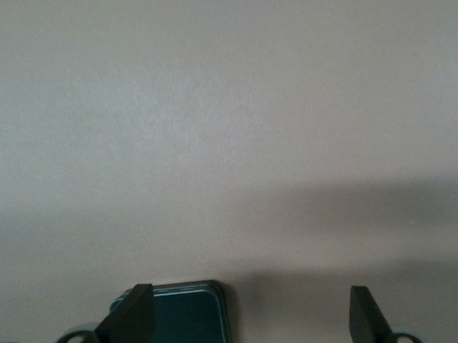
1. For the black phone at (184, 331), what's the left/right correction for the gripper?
4.7 cm left
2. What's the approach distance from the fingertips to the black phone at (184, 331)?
4.2 cm
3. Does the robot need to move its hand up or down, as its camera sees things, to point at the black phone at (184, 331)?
Down
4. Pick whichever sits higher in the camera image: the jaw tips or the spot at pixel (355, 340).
The jaw tips
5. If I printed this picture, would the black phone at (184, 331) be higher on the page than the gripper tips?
No
